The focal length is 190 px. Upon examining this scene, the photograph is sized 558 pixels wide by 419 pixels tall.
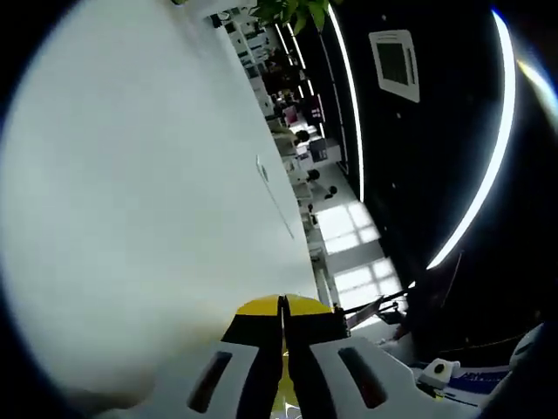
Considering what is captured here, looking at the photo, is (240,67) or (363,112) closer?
(240,67)

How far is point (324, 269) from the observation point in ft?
15.750

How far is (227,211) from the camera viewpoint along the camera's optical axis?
0.636 ft

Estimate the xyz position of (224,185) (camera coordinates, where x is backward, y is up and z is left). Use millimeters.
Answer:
(-206, 28, 67)

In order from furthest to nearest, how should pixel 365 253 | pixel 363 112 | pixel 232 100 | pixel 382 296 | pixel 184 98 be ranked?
pixel 365 253 > pixel 363 112 > pixel 382 296 > pixel 232 100 > pixel 184 98

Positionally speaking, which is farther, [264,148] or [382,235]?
[382,235]

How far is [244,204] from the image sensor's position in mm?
255

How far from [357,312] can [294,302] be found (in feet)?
3.185

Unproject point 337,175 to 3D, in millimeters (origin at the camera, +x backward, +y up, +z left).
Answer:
(-6713, 1320, -2107)

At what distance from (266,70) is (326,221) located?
4.704m

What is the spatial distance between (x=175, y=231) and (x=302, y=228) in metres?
0.947

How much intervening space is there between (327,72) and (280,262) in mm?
6233

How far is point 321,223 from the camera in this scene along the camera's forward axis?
5803 mm

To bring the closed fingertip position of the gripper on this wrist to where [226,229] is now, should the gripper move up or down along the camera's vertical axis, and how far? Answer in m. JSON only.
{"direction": "up", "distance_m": 0.031}

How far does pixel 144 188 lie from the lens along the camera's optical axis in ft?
0.284

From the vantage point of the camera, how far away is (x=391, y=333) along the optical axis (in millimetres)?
3227

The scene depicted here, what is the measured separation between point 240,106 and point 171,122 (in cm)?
32.6

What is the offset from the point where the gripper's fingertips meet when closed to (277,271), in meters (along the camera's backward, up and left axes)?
(-0.186, -0.058, 0.005)

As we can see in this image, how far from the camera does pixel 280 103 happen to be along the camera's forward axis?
310.2 centimetres

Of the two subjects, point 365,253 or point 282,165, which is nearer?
point 282,165

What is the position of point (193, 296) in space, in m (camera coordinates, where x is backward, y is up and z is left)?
(-0.103, -0.057, 0.058)

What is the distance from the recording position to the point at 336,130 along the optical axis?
6107mm

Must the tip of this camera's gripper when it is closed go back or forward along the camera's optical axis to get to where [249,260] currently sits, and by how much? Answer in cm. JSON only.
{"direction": "forward", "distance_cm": 9.1}

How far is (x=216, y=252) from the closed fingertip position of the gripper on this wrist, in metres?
0.061

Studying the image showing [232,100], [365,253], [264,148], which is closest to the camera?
[232,100]

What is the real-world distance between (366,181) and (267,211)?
5373mm

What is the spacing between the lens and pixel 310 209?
520.6 centimetres
